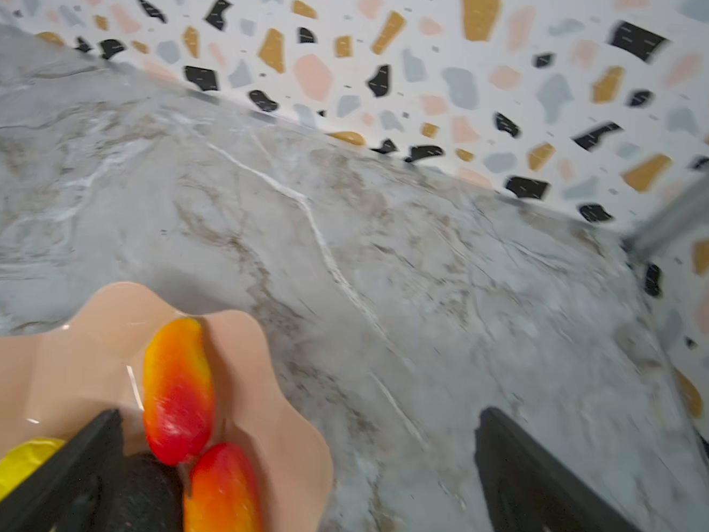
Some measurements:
[request] If the camera panned left, would the mango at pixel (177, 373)'s distance from the centre of the view grow?
a: no b: yes
[reply] a
[request] Suppose the robot wants the fruit bowl at pixel (13, 389) to leave its view as fast as possible. Should it rotate the camera left or right?
a: right b: left
[reply] a
